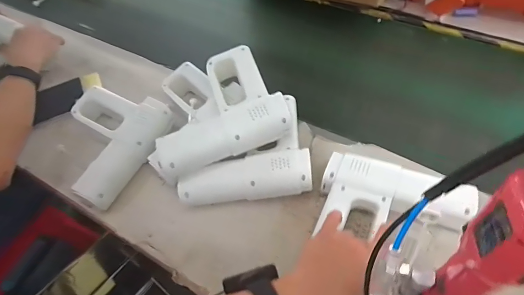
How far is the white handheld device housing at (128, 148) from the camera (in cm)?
61.3
